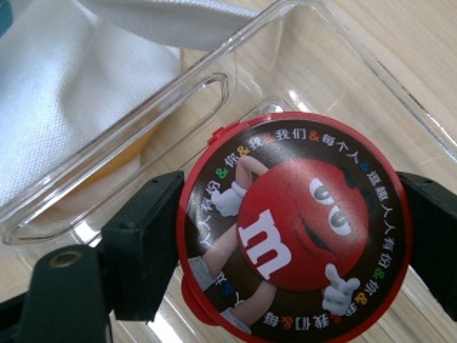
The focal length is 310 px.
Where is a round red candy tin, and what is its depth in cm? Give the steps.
Pixel: (294, 227)
Edge pixels: (177, 226), (410, 226)
Span in pixels = 410 - 177 = 233 px
Real span: about 5.8 cm
Distance from the camera = focal length * real span / span in pixels = 310 * 5.8 / 233 = 7.7 cm
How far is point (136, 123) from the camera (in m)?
0.092
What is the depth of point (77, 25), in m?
0.109
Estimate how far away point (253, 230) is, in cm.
7.6
